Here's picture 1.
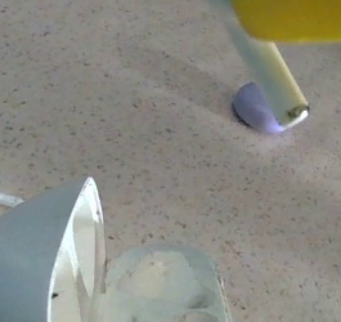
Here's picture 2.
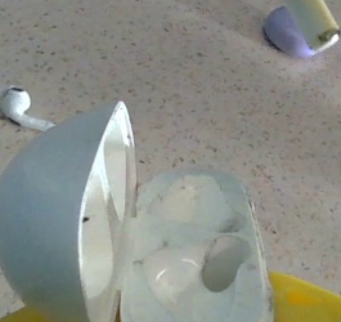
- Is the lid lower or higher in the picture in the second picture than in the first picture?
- Higher
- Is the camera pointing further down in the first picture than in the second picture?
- No
